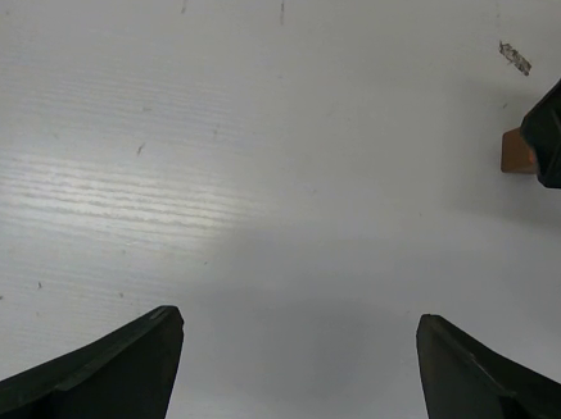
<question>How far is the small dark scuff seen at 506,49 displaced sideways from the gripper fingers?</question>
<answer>Right by 5.7 in.</answer>
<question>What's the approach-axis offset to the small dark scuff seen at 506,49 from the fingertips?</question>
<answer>11.0 in.</answer>
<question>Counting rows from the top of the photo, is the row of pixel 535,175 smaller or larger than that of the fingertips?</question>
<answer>Smaller.</answer>
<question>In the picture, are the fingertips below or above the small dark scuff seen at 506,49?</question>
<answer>Below.</answer>
